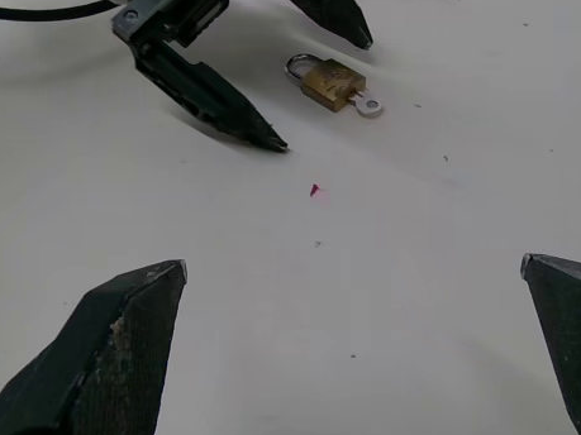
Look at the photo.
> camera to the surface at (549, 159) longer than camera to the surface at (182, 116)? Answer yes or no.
no
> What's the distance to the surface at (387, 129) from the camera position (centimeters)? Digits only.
22.8
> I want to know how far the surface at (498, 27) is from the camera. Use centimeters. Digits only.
26.3
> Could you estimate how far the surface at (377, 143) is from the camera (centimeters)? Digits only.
22.3
